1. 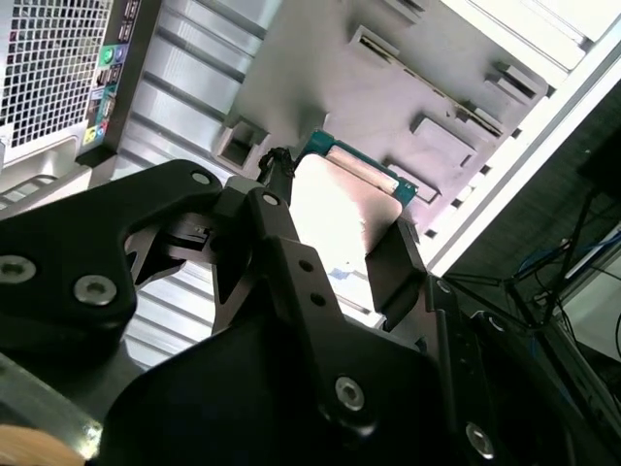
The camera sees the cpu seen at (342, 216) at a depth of 14.9 cm.
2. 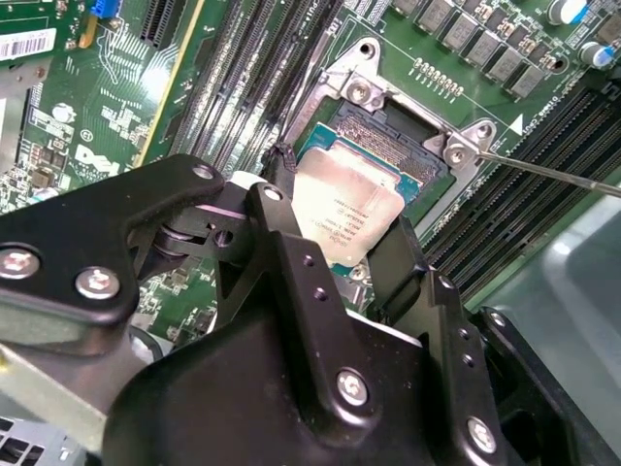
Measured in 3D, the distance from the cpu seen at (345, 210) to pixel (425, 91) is 5.4 cm.
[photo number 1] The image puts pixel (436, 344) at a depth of 9.1 cm.
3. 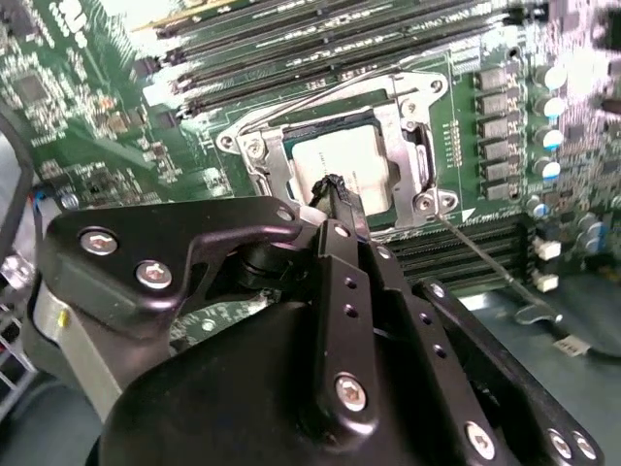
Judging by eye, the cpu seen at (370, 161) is 17.1 cm from the camera.
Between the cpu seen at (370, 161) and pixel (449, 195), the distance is 4.6 cm.
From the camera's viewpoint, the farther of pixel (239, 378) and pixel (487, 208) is pixel (487, 208).
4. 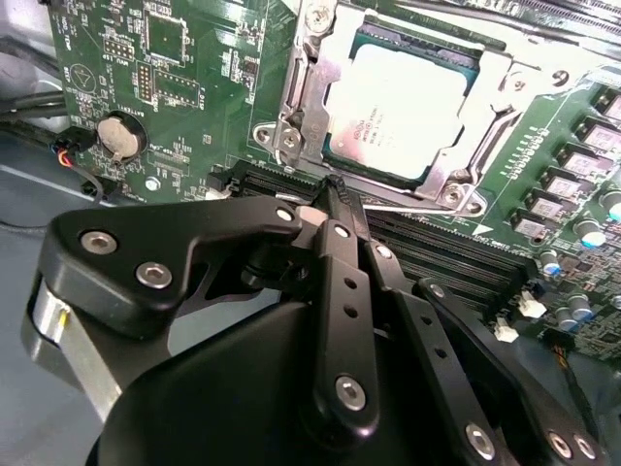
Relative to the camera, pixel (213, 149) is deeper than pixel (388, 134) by 3.2 cm.
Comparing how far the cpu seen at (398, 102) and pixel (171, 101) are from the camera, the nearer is the cpu seen at (398, 102).
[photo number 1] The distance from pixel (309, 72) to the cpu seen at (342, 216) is 21.1 cm.
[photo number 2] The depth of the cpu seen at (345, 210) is 15.3 cm.
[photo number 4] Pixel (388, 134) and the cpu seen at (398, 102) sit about 1.3 cm from each other.
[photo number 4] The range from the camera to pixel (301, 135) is 15.7 cm.
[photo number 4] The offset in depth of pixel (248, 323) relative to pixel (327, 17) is -4.8 cm.
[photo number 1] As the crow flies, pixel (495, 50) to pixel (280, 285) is 30.6 cm.
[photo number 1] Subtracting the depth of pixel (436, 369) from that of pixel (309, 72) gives 23.5 cm.
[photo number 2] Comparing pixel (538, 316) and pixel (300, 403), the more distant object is pixel (538, 316).
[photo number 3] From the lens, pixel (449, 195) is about 18.6 cm away.
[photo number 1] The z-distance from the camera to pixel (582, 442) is 8.3 cm.
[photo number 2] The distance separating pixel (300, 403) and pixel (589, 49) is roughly 15.2 cm.
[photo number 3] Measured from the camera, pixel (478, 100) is 16.3 cm away.
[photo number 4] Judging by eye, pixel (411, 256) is 18.7 cm from the camera.
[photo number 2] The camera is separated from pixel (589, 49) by 13.3 cm.
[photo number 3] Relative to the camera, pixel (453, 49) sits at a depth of 15.5 cm.
